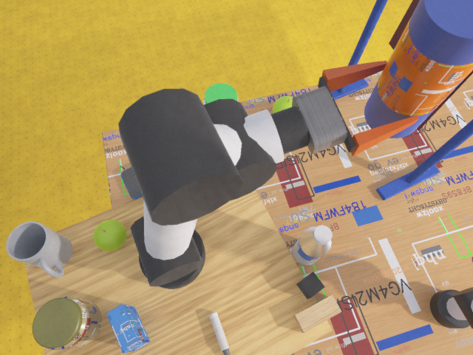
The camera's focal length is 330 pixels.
[request] The jar at pixel 66,323 — how wide is it in reality?
[reply] 11.3 cm
[request] The cube at pixel 310,285 — how wide is it in reality?
[reply] 4.0 cm
[request] Between the jar at pixel 66,323 and the cube at pixel 310,285, what's closest to the camera?
[reply] the jar
